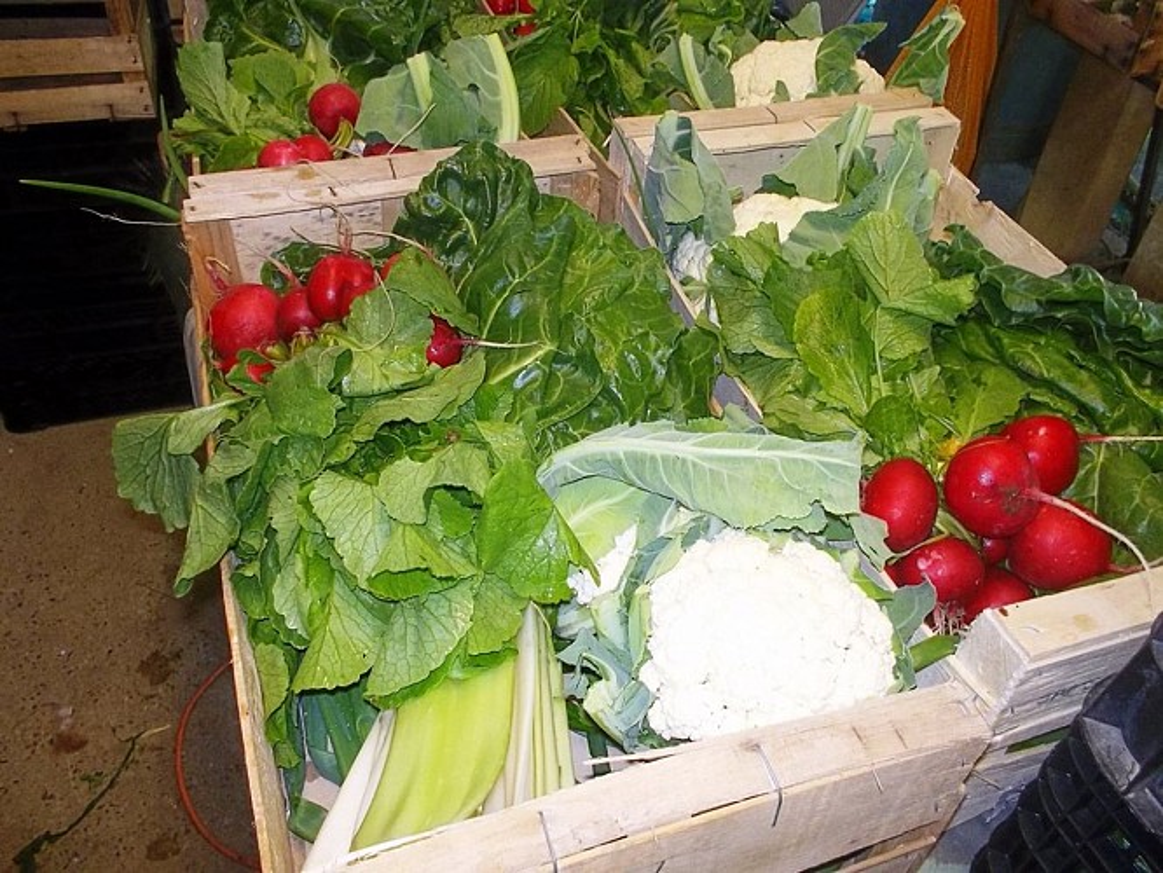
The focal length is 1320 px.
Planning a pinch grasp: is the red radish @ <1060, 547> narrower than the 8 cm finger gap? Answer yes or no.
Yes.
Give me the range from the camera to the cauliflower floret @ <760, 638>. In cm, please.
77.7 cm.
the wooden crate @ <353, 199> vs the bunch of red radish @ <994, 517>, which is further away
The wooden crate.
What's the spatial distance between the cauliflower floret @ <760, 638> and the wooden crate @ <353, 199>, in cm?
47.0 cm.
Check whether the cauliflower floret @ <760, 638> measures more than 7 cm from side to side. Answer yes or no.
Yes.
Quick check: how far is the red radish @ <1060, 547> from the bunch of red radish @ <994, 517>, in cm?
4.8 cm.
